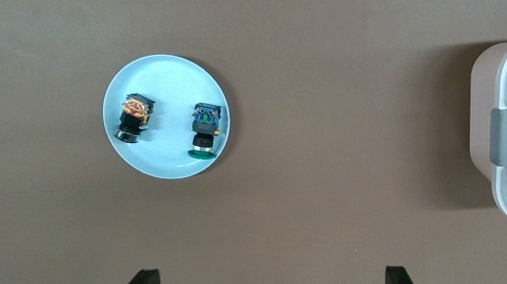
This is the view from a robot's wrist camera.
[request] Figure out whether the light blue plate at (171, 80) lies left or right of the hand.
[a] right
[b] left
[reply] b
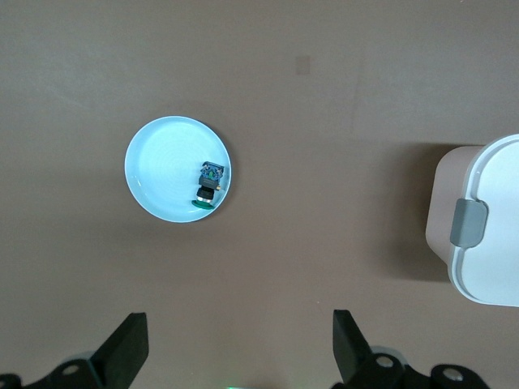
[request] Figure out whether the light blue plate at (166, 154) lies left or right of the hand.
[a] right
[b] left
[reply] b
